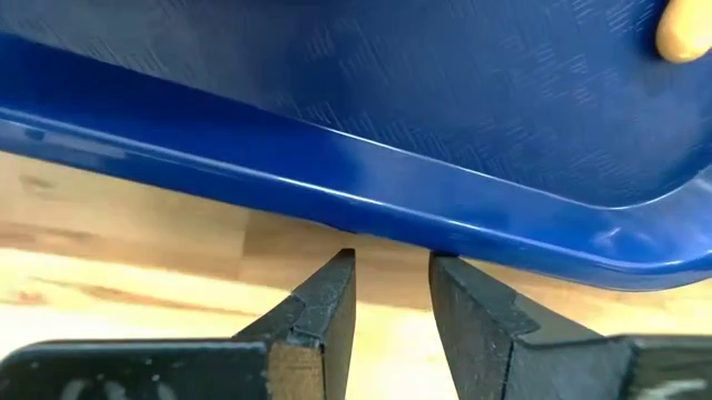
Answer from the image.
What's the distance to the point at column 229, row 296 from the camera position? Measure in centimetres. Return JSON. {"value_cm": 12.1}
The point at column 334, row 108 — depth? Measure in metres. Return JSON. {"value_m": 0.104}
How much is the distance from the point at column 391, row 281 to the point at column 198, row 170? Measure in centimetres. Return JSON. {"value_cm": 7.5}
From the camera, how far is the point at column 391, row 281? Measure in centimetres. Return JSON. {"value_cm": 12.9}
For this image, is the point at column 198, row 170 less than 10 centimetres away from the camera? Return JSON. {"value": true}
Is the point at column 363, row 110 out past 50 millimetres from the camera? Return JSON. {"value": true}
